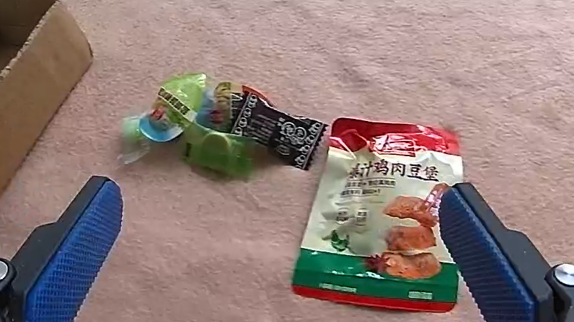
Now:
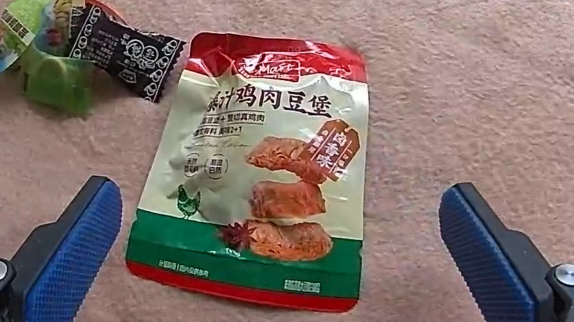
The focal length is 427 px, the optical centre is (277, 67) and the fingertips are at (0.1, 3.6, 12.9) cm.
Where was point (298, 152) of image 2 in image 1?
[418, 206]
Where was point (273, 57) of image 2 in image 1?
[395, 138]
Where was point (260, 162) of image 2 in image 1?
[393, 213]
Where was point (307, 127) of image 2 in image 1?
[423, 189]
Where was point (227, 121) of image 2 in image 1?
[368, 185]
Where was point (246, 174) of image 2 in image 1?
[383, 221]
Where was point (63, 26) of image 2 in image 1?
[225, 108]
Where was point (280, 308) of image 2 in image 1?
[406, 311]
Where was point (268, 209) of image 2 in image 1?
[398, 245]
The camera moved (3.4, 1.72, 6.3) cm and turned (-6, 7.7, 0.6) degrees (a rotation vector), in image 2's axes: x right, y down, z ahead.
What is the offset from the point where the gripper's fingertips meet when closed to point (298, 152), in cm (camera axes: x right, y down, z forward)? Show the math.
Match in image 1: (418, 206)
Lens distortion: too large to triangulate
Depth ~ 13.4 cm
Right of the camera = (x - centre x) * depth / focal length = (298 - 277) * 13.4 / 427 = 0.7 cm
Down from the camera = (y - centre y) * depth / focal length = (152 - 67) * 13.4 / 427 = 2.7 cm
From the fingertips = (right, down, depth) - fingertips = (0.7, 2.7, 13.4) - (0.1, 3.6, 12.9) = (0.6, -0.9, 0.5) cm
Between the fingers? maybe
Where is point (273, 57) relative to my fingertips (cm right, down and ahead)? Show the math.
Match in image 1: (395, 138)
Lens distortion: too large to triangulate
Depth ~ 16.0 cm
Right of the camera = (x - centre x) * depth / focal length = (273 - 277) * 16.0 / 427 = -0.1 cm
Down from the camera = (y - centre y) * depth / focal length = (57 - 67) * 16.0 / 427 = -0.4 cm
From the fingertips = (right, down, depth) - fingertips = (-0.1, -0.4, 16.0) - (0.1, 3.6, 12.9) = (-0.2, -4.0, 3.1) cm
Between the fingers? no
